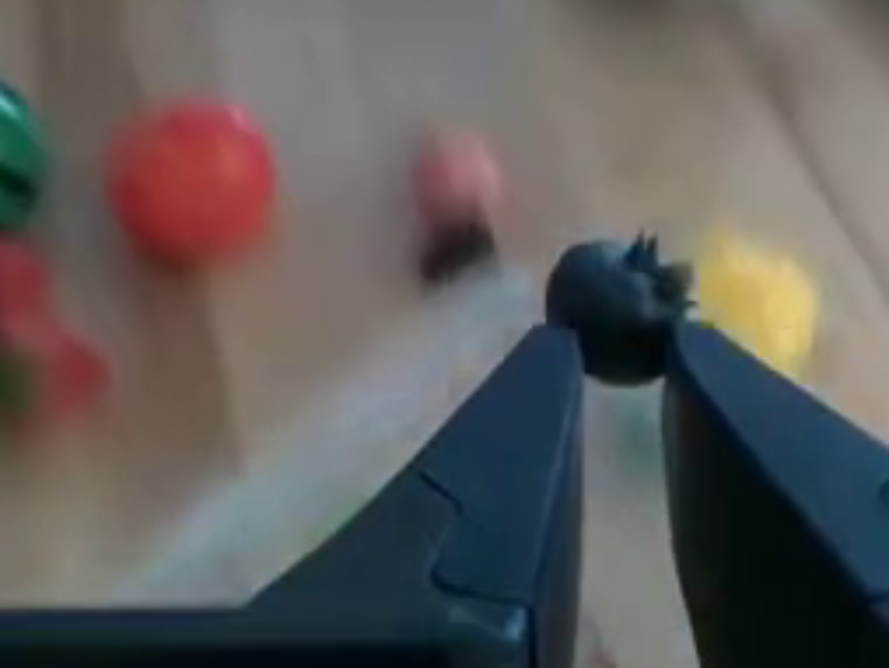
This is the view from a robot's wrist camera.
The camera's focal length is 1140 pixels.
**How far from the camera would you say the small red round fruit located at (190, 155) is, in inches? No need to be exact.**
14 in.

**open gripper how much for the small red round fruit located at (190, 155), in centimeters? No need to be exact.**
5 cm.

